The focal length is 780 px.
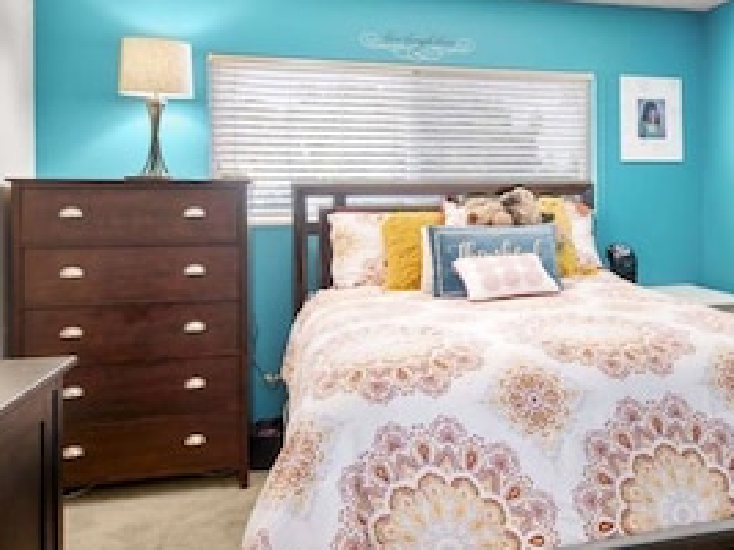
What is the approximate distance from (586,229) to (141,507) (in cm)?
227

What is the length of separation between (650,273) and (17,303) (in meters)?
3.10

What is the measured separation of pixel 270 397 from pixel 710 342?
2490mm

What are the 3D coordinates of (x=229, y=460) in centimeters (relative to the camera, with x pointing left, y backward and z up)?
(54, -367, -77)

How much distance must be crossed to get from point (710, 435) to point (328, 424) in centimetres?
97

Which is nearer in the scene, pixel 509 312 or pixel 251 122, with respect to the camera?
pixel 509 312

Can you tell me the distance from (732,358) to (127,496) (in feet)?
8.61

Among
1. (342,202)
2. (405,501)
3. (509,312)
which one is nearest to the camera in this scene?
(405,501)

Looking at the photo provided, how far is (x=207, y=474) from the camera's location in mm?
3789

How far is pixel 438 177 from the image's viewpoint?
4.18 metres

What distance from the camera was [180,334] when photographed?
11.8 ft

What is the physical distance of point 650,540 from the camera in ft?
6.45

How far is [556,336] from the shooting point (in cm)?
223

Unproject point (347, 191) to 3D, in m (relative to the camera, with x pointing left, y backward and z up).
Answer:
(0.07, -4.03, 0.44)

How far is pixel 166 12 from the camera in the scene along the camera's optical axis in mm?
3925

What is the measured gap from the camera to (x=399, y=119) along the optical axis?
4132mm

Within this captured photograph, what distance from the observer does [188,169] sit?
158 inches

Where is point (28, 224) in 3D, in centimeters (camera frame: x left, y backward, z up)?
(129, -346, 23)

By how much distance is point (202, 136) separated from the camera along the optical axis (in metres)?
4.01

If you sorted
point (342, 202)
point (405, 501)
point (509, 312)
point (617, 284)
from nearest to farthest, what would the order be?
1. point (405, 501)
2. point (509, 312)
3. point (617, 284)
4. point (342, 202)

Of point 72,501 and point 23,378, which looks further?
point 72,501

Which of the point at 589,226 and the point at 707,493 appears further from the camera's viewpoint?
the point at 589,226

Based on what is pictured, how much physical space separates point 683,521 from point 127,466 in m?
2.42
